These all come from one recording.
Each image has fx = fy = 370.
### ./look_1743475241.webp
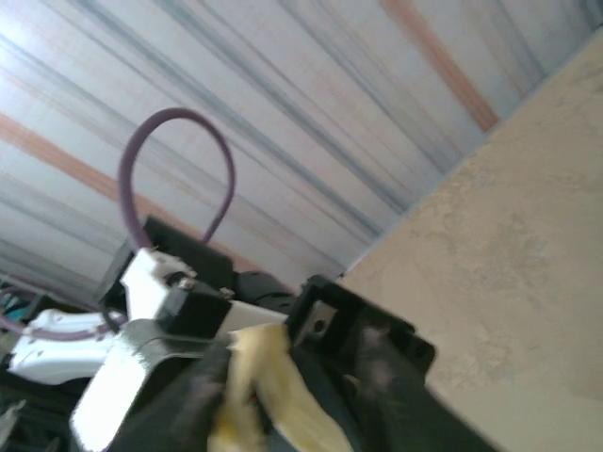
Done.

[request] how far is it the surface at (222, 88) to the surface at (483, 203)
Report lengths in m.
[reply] 0.442 metres
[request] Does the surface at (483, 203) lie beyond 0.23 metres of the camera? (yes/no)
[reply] yes
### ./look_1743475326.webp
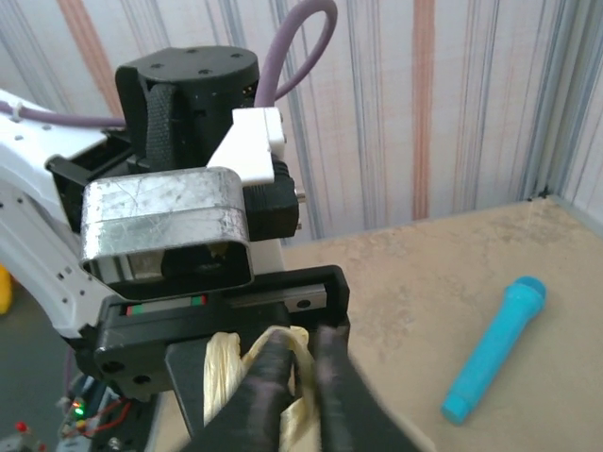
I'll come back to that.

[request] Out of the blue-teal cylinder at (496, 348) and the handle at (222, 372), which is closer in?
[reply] the handle
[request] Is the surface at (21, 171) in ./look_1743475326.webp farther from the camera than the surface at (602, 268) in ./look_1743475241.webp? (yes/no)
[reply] no
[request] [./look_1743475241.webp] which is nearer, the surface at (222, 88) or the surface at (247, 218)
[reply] the surface at (222, 88)
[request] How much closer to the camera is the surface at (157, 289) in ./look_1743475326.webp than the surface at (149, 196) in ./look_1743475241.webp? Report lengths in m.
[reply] 0.543 metres
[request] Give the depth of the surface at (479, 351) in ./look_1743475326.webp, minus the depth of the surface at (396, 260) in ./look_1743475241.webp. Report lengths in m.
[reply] -0.189 metres
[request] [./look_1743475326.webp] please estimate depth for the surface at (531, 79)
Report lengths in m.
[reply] 0.656 metres
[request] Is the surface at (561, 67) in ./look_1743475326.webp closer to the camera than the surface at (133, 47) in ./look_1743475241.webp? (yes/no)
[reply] no
